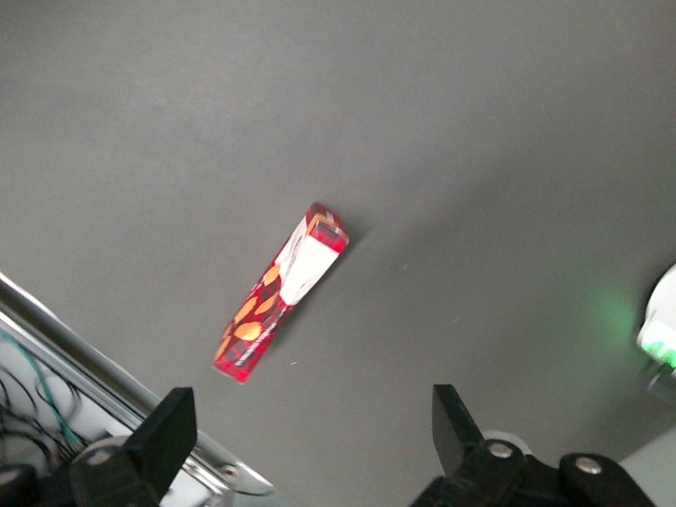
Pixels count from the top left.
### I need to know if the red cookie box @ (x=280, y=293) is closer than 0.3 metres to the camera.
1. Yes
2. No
2.

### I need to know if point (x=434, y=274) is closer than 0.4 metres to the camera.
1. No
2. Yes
1.

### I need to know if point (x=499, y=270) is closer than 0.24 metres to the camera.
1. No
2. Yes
1.

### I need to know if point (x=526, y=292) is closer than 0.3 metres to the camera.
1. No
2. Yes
1.

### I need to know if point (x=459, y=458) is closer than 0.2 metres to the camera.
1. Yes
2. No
1.

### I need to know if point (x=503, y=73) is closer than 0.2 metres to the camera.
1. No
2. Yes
1.

